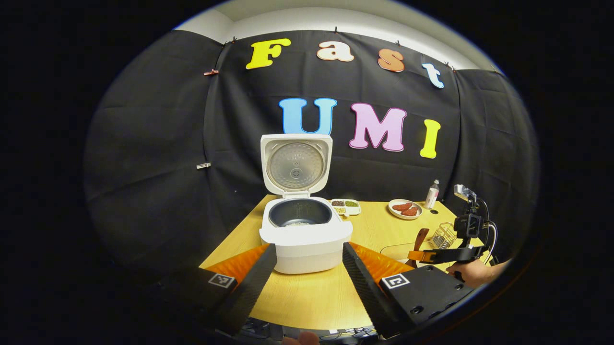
**Find the depth of the surface at (305,267). No need to be exact. Say it as you would aloud.**
three hundred thirty-four millimetres

**Using depth, how far is the surface at (279,77) from the white rice cooker near (306,239)? No need to be exact. Say it as you would aloud.**
nine hundred fifty-four millimetres

**How far is the white rice cooker near (306,239) from where the picture was taken? No need to be exact. Say it as you would aloud.**
three hundred nine millimetres

**How far away from the viewer does the surface at (279,77) sit? No need to be exact. Say it as you would aloud.**
seven hundred thirty-seven millimetres

**From the camera, how far is the surface at (285,208)? No need to be exact. Say it as you would aloud.**
five hundred sixty-two millimetres

**Is the surface at (281,193) further away from the camera than the surface at (296,144)? Answer yes or no.**
yes

**Judging from the image, how far is the surface at (305,267) from the surface at (281,193)? No need to be exact. Say it as you would aloud.**
three hundred twenty millimetres

**Estimate the camera's range to the surface at (189,235). No need to be exact. Say it as you would aloud.**
six hundred sixty-seven millimetres

